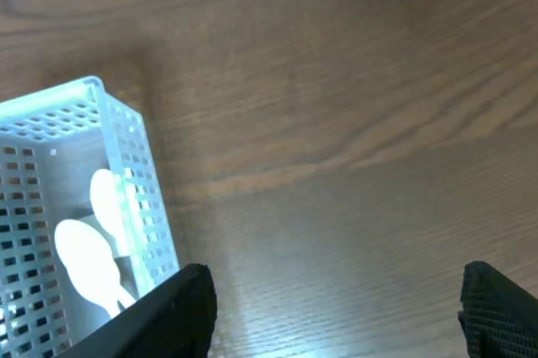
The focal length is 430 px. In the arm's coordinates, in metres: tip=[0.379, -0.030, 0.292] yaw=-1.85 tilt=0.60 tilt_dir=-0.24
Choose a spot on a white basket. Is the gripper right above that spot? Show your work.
White basket: pixel (31, 145)
Going straight down, the gripper lands at: (340, 232)
Gap right in the picture: about -0.286 m
Gap up in the picture: about 0.075 m
Picture right, in the arm's axes = (cos(yaw), sin(yaw)) = (cos(-1.85), sin(-1.85)) = (-0.276, -0.961)
Picture up, in the arm's axes = (-sin(yaw), cos(yaw)) = (0.961, -0.276)
Move = gap right * picture right + gap up * picture up = -0.286 * (-0.276, -0.961) + 0.075 * (0.961, -0.276) = (0.151, 0.254) m
Target = tip + move = (0.379, -0.030) + (0.151, 0.254) = (0.530, 0.224) m
Distance to move = sqrt(0.151^2 + 0.254^2) = 0.295 m
Lined up (within 0.02 m)? 0.295 >= 0.02, so no
